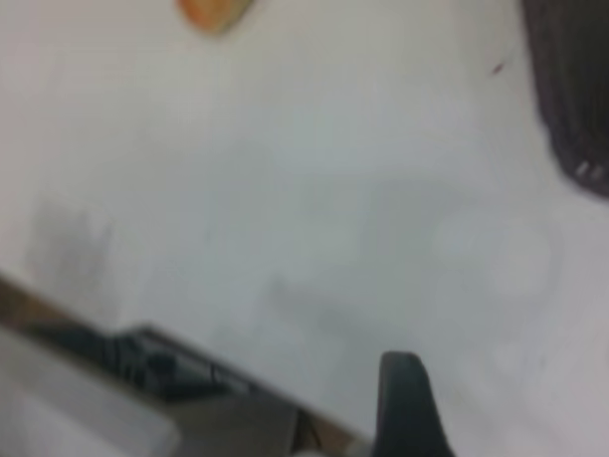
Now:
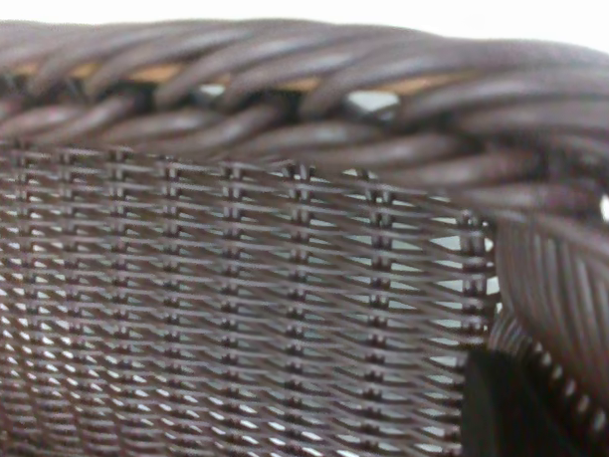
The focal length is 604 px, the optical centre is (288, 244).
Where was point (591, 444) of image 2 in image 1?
on the gripper
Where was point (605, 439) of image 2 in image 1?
on the gripper
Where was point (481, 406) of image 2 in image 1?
on the gripper
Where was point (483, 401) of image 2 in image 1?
on the gripper
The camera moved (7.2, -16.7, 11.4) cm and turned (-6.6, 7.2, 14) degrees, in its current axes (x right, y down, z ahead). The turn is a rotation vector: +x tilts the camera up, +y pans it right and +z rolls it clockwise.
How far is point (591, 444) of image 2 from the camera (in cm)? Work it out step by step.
Match in image 1: it moves with the camera, so can't triangulate
Depth by eye ≈ 11.0 cm
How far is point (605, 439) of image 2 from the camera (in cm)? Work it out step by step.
Match in image 1: it moves with the camera, so can't triangulate
Depth by eye ≈ 10.7 cm
